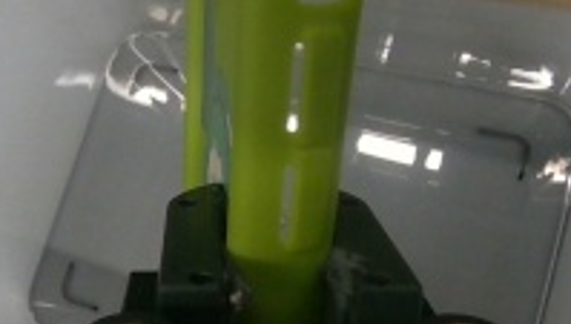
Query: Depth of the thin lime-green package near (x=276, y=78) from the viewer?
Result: 0.077 m.
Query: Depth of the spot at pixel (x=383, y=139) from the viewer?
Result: 0.288 m.
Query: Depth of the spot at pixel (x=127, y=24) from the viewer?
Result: 0.328 m.
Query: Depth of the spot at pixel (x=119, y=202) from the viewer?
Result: 0.301 m.
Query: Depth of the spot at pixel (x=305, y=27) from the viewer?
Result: 0.076 m.
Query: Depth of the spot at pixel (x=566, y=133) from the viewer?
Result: 0.276 m.
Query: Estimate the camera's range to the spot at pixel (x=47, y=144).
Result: 0.285 m.
